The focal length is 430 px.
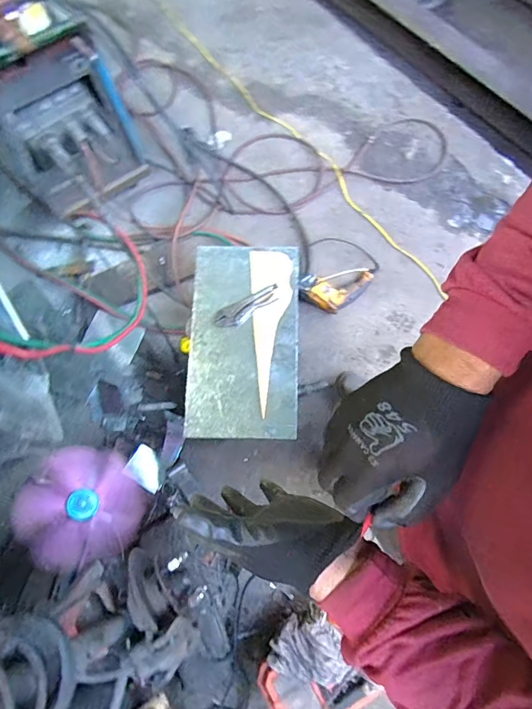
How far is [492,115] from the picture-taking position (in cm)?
177.5

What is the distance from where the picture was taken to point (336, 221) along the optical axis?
5.272ft

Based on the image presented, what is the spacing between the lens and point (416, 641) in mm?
317

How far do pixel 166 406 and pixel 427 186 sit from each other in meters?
1.321

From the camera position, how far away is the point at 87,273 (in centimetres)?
153.9

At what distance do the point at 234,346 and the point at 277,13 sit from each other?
1634mm

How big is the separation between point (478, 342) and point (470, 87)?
2013 mm

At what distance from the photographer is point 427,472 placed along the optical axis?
0.998 feet

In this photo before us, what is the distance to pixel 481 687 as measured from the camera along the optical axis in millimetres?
302

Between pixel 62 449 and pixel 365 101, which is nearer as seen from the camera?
pixel 62 449

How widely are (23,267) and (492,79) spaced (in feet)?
6.658

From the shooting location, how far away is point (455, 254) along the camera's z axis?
1.601 m

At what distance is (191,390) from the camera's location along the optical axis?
1.205 m

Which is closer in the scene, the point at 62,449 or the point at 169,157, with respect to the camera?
the point at 62,449

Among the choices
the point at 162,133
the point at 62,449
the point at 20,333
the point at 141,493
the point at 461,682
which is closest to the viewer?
the point at 461,682

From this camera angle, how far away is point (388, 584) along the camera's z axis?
1.109 ft

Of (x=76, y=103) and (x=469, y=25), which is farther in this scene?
(x=469, y=25)

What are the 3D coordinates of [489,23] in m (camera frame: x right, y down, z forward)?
(1.007, -1.493, 1.920)

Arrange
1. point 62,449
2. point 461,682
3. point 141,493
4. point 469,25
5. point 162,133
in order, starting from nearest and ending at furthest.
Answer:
point 461,682 → point 62,449 → point 141,493 → point 162,133 → point 469,25

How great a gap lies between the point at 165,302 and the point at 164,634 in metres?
1.007

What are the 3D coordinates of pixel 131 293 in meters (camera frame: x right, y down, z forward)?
(-0.499, -0.224, 1.575)

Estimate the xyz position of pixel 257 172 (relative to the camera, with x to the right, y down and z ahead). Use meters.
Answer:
(-0.034, -0.719, 1.679)

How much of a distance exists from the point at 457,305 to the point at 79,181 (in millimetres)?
1308
